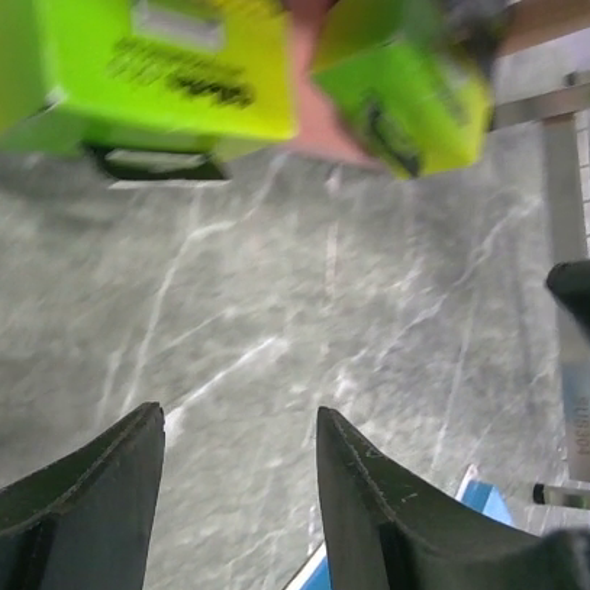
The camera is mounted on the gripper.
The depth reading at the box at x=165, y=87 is seventeen centimetres.
